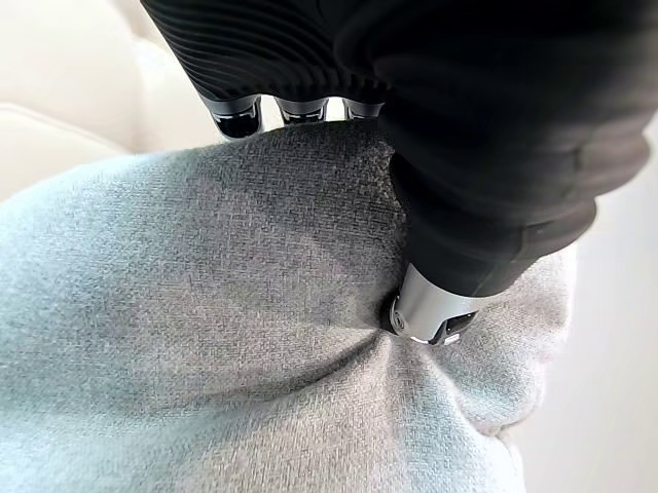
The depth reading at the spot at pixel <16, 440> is ten centimetres.
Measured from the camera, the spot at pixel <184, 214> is eight centimetres away.
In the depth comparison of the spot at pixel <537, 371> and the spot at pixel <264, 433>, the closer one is the spot at pixel <264, 433>.
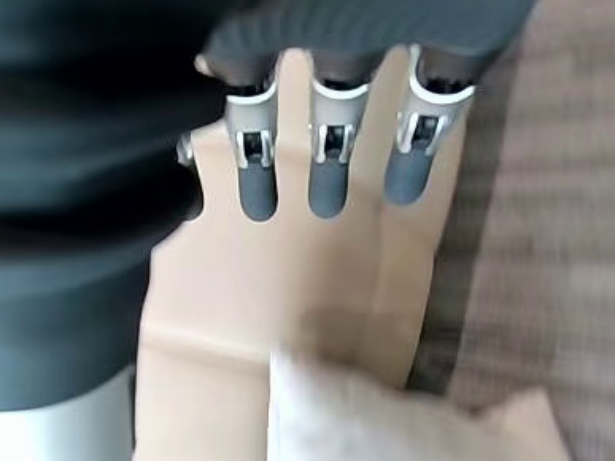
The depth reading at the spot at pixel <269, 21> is eight centimetres.
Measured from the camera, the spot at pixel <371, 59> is twelve centimetres away.
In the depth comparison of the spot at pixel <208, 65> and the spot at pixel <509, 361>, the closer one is the spot at pixel <208, 65>.
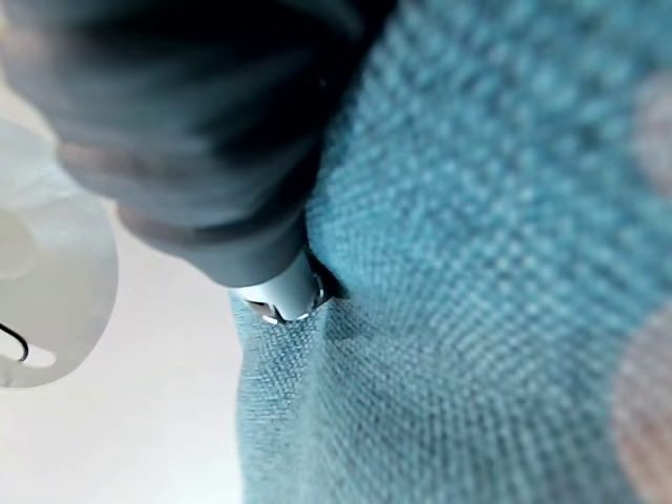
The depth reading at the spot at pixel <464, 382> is seven centimetres.
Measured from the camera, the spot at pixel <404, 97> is five centimetres away.
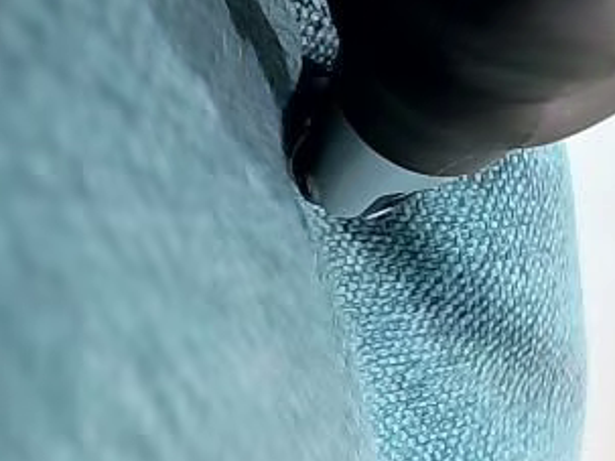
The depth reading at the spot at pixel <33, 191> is five centimetres.
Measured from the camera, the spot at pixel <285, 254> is nine centimetres away.
